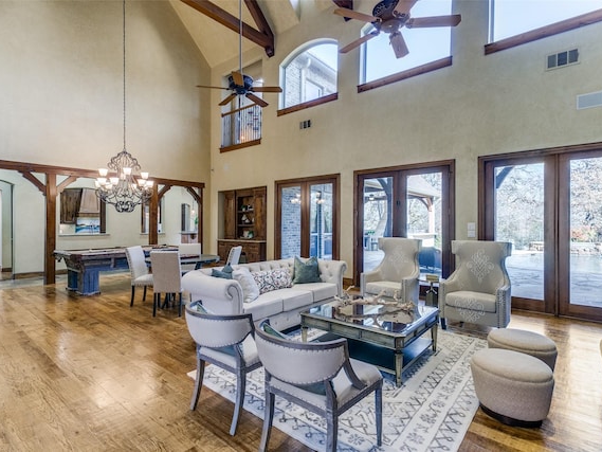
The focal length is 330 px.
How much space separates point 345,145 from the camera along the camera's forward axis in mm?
7099

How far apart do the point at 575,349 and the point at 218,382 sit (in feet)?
12.1

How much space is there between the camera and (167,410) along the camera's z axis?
238 centimetres

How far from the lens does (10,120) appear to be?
21.6 ft

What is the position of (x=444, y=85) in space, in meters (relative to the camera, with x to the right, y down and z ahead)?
(2.47, -2.43, 5.82)

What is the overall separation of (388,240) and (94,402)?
4.34 m

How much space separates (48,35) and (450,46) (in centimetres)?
813

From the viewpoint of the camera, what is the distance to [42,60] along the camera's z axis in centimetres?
693

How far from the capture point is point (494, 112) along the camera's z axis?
5.36 meters

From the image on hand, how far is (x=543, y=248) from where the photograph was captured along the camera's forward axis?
5.04 meters

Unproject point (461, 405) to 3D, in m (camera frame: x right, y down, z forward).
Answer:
(1.18, 1.32, 2.48)

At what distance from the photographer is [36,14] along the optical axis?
6836 millimetres

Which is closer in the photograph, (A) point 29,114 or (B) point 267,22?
(A) point 29,114

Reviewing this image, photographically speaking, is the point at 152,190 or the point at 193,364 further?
the point at 152,190

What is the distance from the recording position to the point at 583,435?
2164mm

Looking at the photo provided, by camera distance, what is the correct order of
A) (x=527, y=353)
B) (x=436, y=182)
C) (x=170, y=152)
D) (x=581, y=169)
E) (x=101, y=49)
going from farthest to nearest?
(x=170, y=152)
(x=101, y=49)
(x=436, y=182)
(x=581, y=169)
(x=527, y=353)

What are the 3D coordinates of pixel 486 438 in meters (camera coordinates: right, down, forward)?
(1.15, 1.33, 2.11)

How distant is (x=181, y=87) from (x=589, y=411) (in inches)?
401

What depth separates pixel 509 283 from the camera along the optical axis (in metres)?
4.15

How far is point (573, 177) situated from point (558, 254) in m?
1.11

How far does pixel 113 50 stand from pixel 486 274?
9215 mm

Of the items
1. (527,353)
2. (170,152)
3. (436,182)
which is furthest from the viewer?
(170,152)

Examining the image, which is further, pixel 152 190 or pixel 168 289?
pixel 152 190
